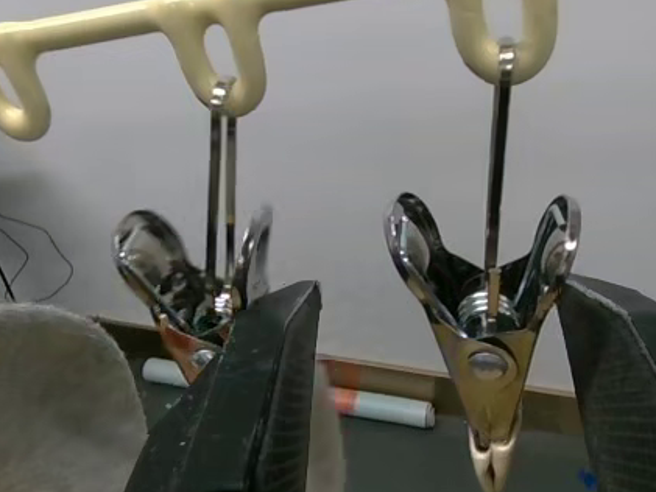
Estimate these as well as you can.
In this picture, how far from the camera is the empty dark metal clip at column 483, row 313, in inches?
Roughly 4 inches.
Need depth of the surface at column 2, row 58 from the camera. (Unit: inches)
The surface at column 2, row 58 sits about 5 inches away.
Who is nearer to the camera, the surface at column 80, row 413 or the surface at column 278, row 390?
The surface at column 278, row 390 is closest.
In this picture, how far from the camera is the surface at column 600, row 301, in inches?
Close to 3 inches.
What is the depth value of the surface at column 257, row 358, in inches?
Its depth is about 3 inches.
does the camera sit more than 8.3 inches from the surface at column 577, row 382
no
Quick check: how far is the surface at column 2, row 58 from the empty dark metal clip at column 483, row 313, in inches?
About 4 inches, straight-line.
